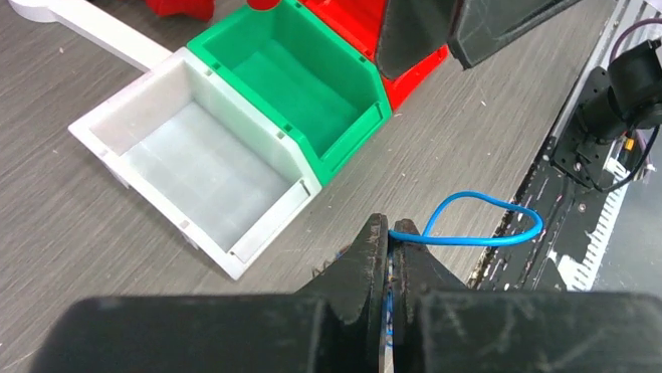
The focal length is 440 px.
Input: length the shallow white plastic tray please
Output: 18.4 cm
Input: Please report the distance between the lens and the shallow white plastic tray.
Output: 44.5 cm
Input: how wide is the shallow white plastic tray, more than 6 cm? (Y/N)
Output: Y
